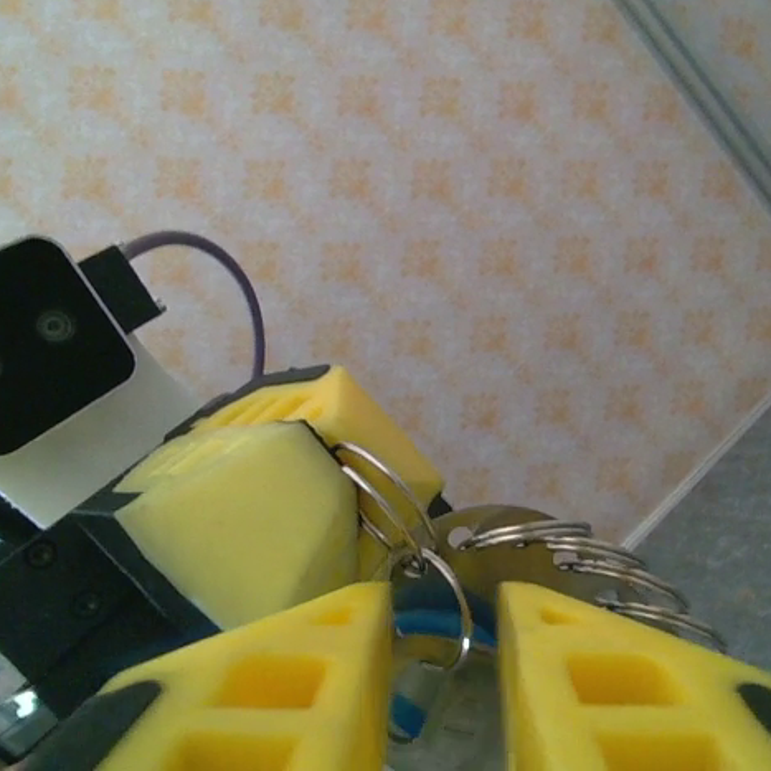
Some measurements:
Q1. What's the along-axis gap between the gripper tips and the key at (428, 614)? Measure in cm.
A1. 0.7 cm

